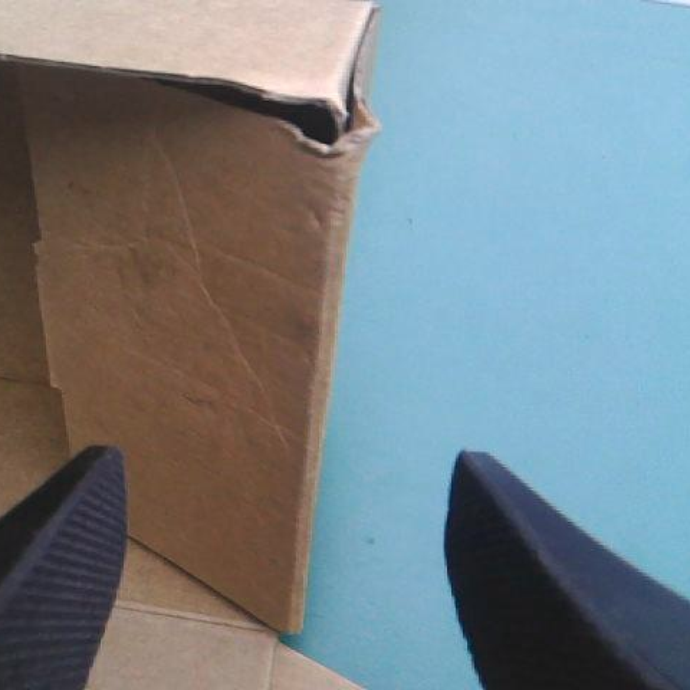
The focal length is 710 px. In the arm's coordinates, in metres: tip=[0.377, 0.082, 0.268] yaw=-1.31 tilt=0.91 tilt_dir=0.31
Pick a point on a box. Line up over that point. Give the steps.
Box: at (86, 201)
Spot straight below the gripper: (306, 638)
Offset right in the image: about -0.058 m
Offset up in the image: about 0.095 m
Image right, in the arm's axes = (cos(yaw), sin(yaw)) = (cos(-1.31), sin(-1.31)) = (0.258, -0.966)
Image up, in the arm's axes = (-sin(yaw), cos(yaw)) = (0.966, 0.258)
Move = offset right * image right + offset up * image up = -0.058 * (0.258, -0.966) + 0.095 * (0.966, 0.258) = (0.077, 0.081) m
Goal = tip + move = (0.377, 0.082) + (0.077, 0.081) = (0.454, 0.163) m
Length of the move = sqrt(0.077^2 + 0.081^2) = 0.112 m
Lined up to begin with (within 0.02 m)? 0.112 >= 0.02, so no
